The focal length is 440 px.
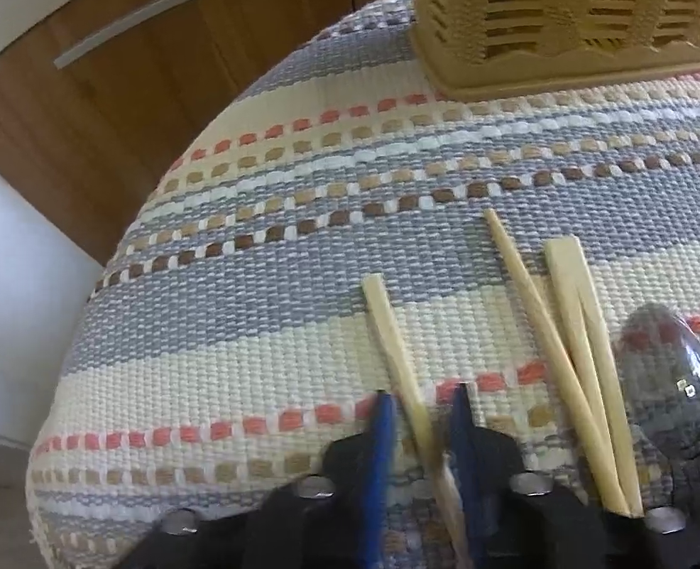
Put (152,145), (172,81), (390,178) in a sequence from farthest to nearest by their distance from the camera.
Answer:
(152,145) > (172,81) > (390,178)

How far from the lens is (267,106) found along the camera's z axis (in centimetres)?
19.6

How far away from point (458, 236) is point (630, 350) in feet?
0.23

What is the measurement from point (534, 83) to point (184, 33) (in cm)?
27.6

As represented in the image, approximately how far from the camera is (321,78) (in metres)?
0.20

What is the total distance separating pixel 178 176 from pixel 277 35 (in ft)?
0.66

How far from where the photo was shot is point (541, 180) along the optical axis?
0.15m

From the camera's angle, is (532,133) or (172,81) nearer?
(532,133)

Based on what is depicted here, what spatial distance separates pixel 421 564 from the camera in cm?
10.8

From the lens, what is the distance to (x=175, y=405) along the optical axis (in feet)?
0.48

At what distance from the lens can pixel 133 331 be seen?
0.533 ft

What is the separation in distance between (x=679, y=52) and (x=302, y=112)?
0.622ft

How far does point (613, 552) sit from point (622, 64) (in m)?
0.20

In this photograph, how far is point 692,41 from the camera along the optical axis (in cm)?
14.1

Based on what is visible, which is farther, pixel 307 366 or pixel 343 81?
pixel 343 81

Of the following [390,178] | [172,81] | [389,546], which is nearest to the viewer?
[389,546]

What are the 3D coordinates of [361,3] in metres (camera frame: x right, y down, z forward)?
(0.000, -0.228, 0.304)

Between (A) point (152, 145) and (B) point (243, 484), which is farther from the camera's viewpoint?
(A) point (152, 145)

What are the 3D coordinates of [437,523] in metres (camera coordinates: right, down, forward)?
(0.023, 0.070, 0.112)

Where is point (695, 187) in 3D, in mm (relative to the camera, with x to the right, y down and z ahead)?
(139, -42, 134)

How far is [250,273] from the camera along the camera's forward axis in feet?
0.52

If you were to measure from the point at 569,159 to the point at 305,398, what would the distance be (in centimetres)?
13.3

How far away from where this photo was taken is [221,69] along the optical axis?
13.13 inches
